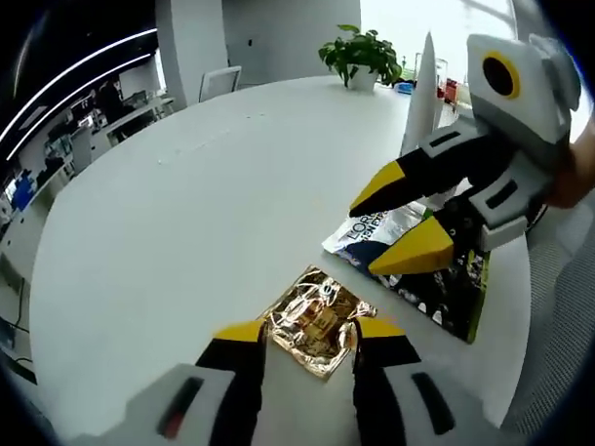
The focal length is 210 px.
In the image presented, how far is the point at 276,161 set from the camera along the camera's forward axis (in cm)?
28.5

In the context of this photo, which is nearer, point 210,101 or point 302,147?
point 302,147

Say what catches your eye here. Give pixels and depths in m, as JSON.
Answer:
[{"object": "dark printed packet", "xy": [439, 281], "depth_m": 0.138}, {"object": "gold foil sachet", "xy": [317, 320], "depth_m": 0.131}, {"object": "round white table", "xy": [176, 218], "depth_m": 0.213}]

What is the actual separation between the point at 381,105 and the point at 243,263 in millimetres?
646

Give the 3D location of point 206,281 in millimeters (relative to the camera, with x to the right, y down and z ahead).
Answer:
(-76, 49, 156)

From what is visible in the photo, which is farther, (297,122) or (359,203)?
(297,122)

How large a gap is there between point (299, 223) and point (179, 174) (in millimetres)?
225

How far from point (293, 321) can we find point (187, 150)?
374mm

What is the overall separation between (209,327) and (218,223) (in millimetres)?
108

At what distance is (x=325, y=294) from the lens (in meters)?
0.145

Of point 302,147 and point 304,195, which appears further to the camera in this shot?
point 302,147

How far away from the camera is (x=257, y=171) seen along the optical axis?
268 millimetres

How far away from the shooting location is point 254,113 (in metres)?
0.489

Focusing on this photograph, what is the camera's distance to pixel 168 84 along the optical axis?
1892 millimetres

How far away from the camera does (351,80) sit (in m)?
0.735

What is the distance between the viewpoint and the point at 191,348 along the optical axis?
115mm

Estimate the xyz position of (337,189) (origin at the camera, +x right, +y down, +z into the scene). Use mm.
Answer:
(45, -38, 231)

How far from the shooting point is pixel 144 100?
2239mm
